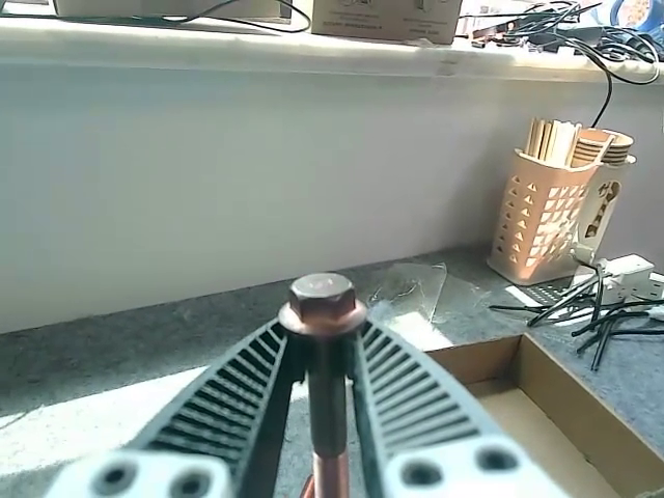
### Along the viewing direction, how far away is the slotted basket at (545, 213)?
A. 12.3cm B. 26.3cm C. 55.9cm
C

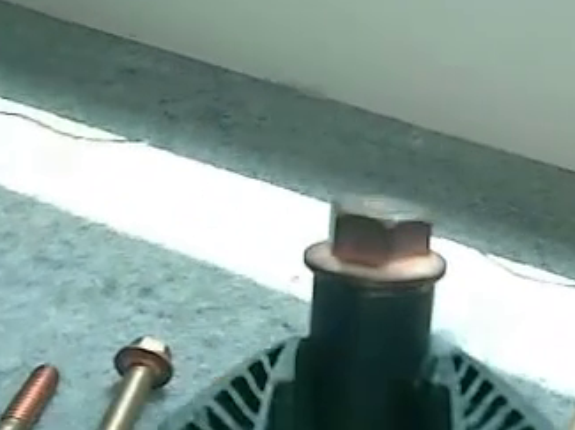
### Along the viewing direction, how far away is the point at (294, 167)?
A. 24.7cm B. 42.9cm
B

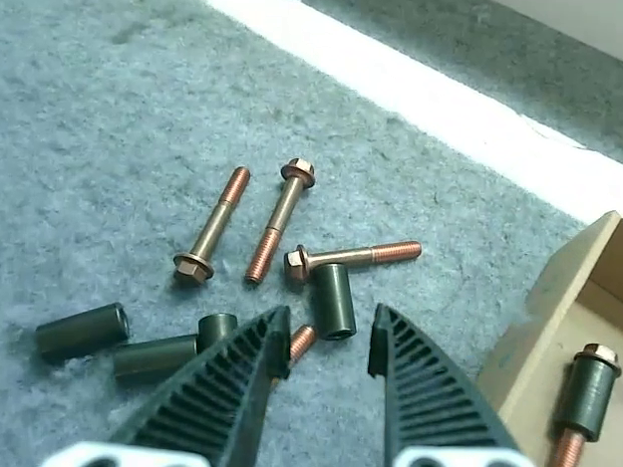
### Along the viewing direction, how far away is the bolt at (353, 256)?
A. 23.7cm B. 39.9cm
A

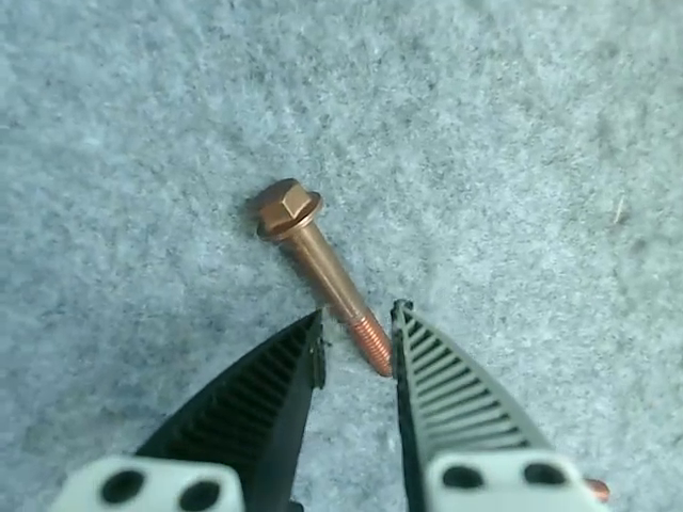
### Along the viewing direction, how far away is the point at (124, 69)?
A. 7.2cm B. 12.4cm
B

